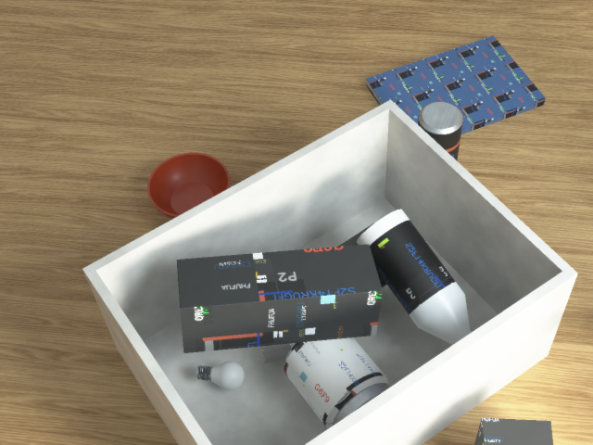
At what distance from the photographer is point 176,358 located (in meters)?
1.041

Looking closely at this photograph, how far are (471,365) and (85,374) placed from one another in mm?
446

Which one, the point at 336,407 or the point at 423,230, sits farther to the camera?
the point at 423,230

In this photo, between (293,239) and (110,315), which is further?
(293,239)

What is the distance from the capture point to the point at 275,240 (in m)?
1.081

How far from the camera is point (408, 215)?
44.59 inches

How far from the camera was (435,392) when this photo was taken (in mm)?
877

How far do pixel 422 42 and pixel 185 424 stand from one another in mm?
758

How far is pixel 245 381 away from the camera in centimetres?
101.9

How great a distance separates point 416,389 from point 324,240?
331 mm

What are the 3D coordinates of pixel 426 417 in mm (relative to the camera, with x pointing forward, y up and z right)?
(914, -199, 133)

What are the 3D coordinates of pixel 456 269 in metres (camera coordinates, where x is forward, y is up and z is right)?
(1.091, -0.057, 0.195)

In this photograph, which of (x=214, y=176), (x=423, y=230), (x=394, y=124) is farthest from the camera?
(x=214, y=176)

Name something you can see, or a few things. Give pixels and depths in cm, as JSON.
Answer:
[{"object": "bottle", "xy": [417, 277], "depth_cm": 95.8}, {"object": "bulb", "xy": [222, 375], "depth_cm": 99.2}]

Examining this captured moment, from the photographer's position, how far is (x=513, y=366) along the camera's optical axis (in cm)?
97.4

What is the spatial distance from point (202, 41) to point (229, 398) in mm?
602

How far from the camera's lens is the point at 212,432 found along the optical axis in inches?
38.74

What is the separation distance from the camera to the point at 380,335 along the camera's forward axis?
41.20 inches
